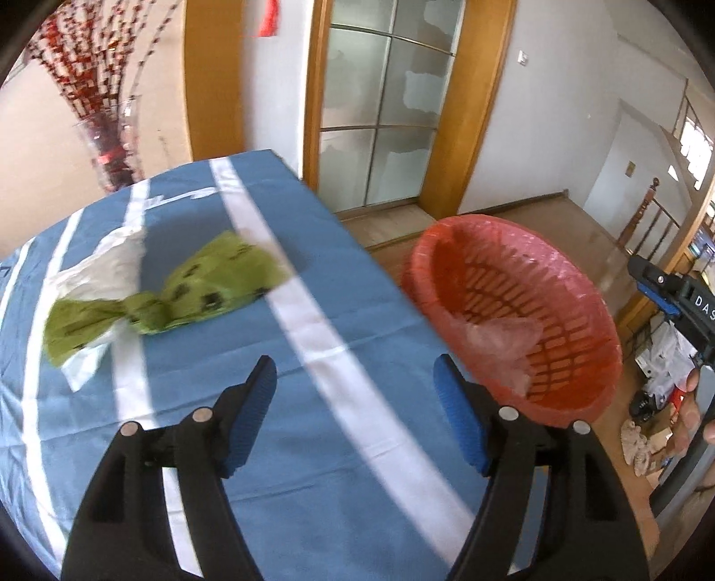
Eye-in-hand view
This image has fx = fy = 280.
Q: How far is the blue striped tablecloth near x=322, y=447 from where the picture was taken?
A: 12.8 centimetres
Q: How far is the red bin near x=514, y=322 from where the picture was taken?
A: 33.8 centimetres
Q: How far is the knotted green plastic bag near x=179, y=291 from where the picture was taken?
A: 16.9 centimetres
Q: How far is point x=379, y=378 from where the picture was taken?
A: 16.0 centimetres
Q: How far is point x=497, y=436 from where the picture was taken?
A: 6.6 centimetres
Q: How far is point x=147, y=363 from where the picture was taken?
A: 14.0 centimetres
